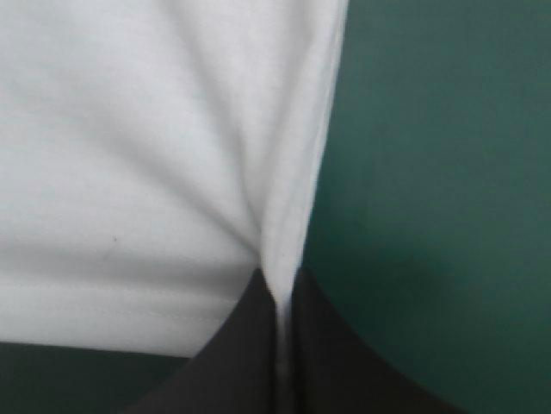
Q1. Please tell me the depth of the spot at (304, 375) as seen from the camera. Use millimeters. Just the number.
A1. 69

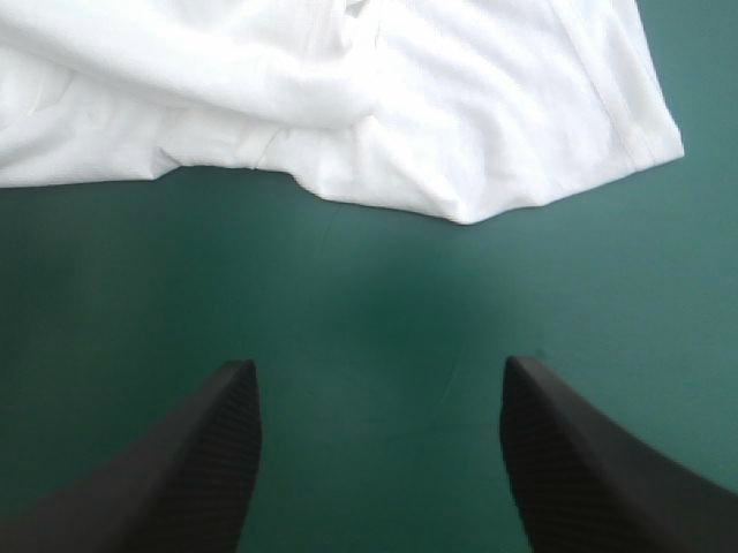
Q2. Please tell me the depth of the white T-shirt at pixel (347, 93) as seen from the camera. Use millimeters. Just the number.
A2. 226

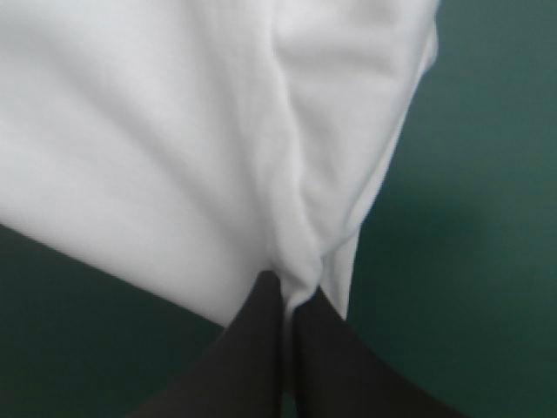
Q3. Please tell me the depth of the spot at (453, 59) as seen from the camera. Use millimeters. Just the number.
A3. 132

